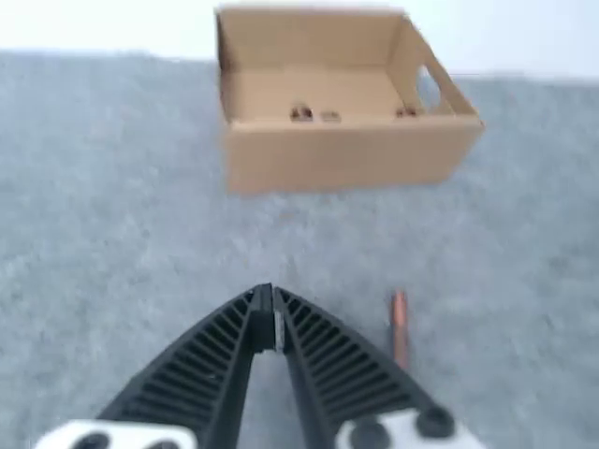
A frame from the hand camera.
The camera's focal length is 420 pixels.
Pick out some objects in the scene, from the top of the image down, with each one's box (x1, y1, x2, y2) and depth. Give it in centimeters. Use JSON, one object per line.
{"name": "brown cardboard box", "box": [217, 7, 484, 193], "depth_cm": 41.9}
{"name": "small dark brown object", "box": [290, 103, 313, 122], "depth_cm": 39.2}
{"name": "small dark brown object", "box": [396, 106, 417, 118], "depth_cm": 41.4}

